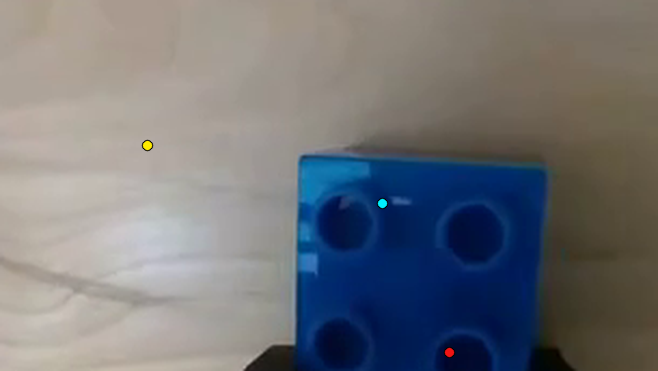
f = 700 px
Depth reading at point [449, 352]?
6.6 cm, roughly.
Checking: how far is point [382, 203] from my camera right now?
It's about 6.8 cm away.
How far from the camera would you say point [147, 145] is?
I'd estimate 9.5 cm.
